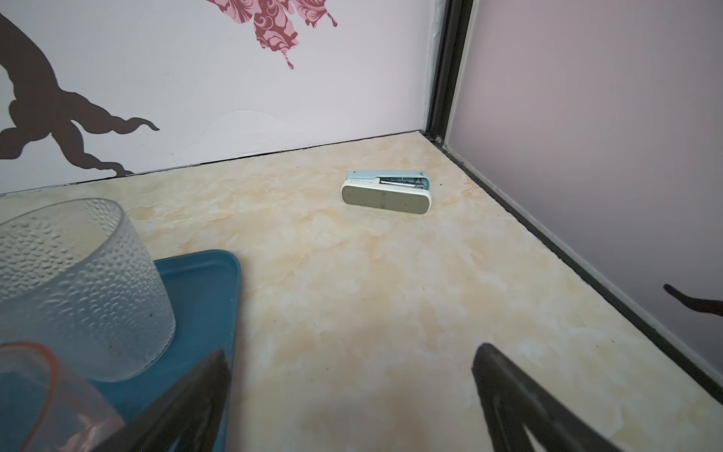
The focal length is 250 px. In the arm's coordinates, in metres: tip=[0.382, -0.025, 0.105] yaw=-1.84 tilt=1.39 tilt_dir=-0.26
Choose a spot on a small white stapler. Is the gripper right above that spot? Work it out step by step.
Small white stapler: pixel (387, 193)
Going straight down, the gripper lands at: (361, 442)
Error right in the picture: about 0.036 m
Error up in the picture: about 0.209 m
Picture right, in the arm's axes = (cos(yaw), sin(yaw)) = (cos(-1.84), sin(-1.84)) = (-0.266, -0.964)
Picture up, in the arm's axes = (-sin(yaw), cos(yaw)) = (0.964, -0.266)
Move = error right * picture right + error up * picture up = 0.036 * (-0.266, -0.964) + 0.209 * (0.964, -0.266) = (0.192, -0.090) m
Target = tip + move = (0.382, -0.025) + (0.192, -0.090) = (0.574, -0.115) m
Distance to move = sqrt(0.192^2 + (-0.090)^2) = 0.212 m
Lined up (within 0.02 m)? 0.212 >= 0.02, so no
